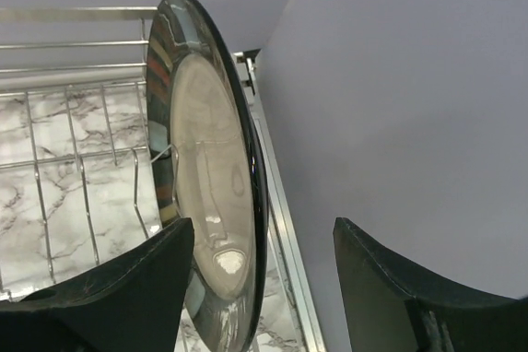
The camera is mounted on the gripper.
How far is the plate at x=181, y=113 laterally from where the fingertips are?

Left: 6.4cm

Please tell me the depth of the plate as seen from the camera.

26.8cm

